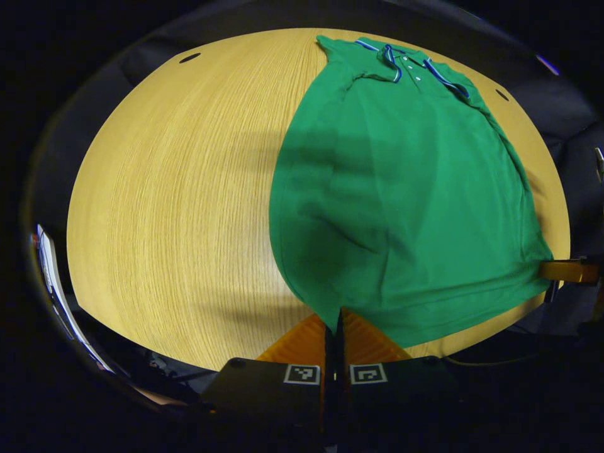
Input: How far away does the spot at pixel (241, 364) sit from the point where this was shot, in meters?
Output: Maybe 0.071 m.
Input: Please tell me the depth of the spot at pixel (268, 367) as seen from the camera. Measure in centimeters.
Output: 7.1 cm.
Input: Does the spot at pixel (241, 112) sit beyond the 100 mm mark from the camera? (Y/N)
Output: Y.
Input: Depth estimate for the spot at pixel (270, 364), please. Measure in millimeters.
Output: Looks like 74 mm.
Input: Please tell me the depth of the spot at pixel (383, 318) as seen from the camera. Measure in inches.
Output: About 6.3 in.
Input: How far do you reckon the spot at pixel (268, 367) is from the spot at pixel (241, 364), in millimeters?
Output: The distance is about 13 mm.
